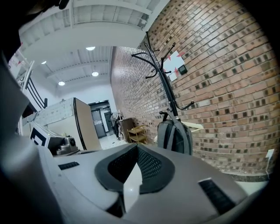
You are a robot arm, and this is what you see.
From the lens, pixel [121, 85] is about 2.70 metres away.
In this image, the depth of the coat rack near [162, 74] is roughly 0.45 metres.
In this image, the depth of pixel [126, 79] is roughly 2.04 metres.
